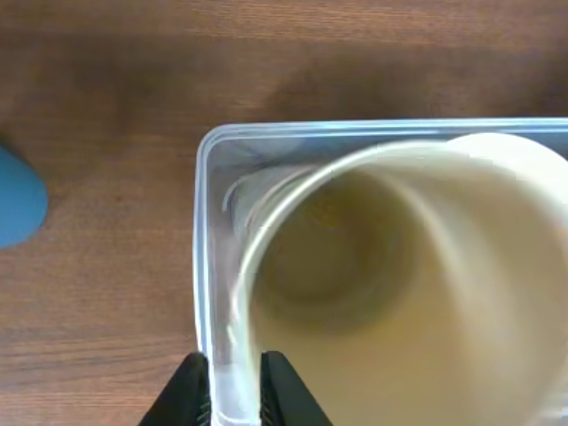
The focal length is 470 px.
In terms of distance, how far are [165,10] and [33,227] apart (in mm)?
200

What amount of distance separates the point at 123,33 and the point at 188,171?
0.399ft

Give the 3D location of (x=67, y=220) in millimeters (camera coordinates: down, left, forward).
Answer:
(5, 167, 348)

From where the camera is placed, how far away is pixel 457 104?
0.41 meters

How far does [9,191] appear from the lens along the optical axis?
0.26 m

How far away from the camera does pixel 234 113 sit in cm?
37.6

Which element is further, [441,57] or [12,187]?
[441,57]

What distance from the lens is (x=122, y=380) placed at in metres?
0.35

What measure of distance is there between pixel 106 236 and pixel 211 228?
114mm

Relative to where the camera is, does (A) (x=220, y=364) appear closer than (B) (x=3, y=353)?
Yes

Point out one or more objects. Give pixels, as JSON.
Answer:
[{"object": "cup", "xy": [428, 296]}]

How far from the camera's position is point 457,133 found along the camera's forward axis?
1.008ft

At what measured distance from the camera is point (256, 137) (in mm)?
276

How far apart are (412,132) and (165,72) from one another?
197 mm

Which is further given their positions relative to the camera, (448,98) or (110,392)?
(448,98)

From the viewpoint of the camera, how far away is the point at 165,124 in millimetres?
366

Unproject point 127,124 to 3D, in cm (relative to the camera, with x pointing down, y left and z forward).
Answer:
(-7.0, 12.3, 36.0)

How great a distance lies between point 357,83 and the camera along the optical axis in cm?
39.7
